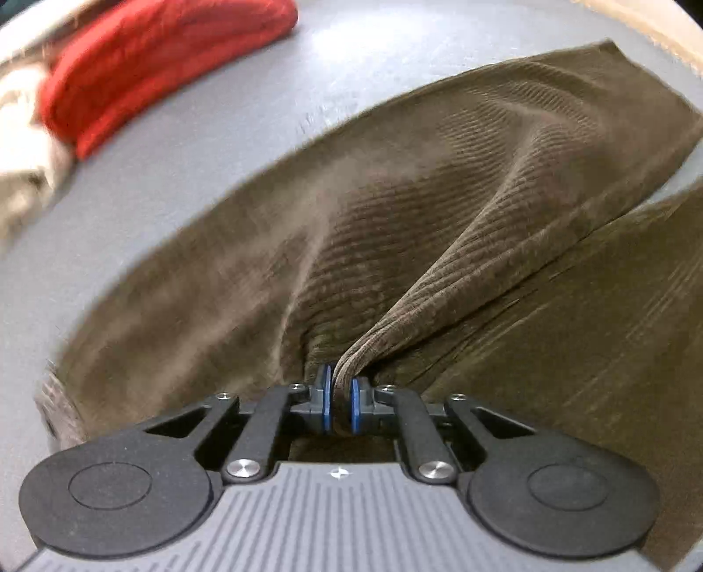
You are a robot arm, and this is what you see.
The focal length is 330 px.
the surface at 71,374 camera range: 206 millimeters.
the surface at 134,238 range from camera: 301 millimeters.
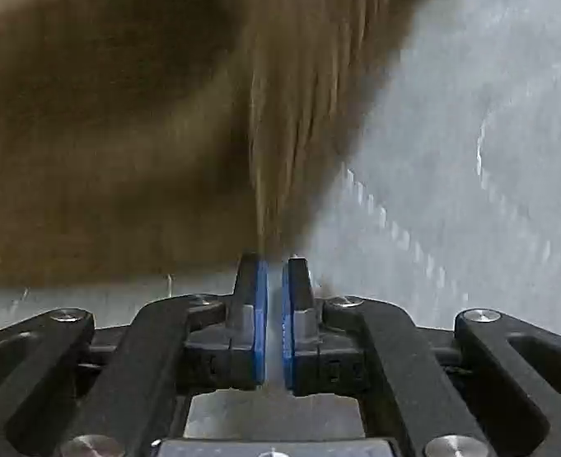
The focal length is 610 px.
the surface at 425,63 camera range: 204 millimeters.
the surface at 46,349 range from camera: 85 millimeters.
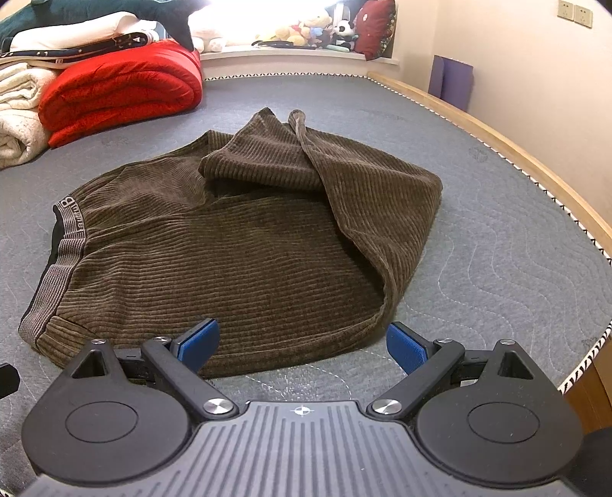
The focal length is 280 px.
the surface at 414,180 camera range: 382 millimeters.
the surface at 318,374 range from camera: 232 millimeters.
